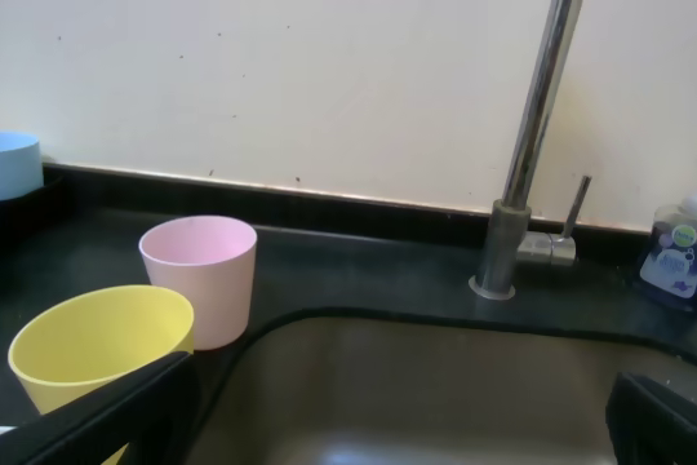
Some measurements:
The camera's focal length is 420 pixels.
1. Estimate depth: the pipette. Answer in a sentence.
This image doesn't seem to have a pipette in it.
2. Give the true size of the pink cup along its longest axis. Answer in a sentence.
My estimate is 0.098 metres.
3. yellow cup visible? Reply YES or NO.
YES
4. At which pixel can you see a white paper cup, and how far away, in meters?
I don't see any white paper cup in this image.
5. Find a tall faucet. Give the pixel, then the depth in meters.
x=528, y=155, 0.343 metres
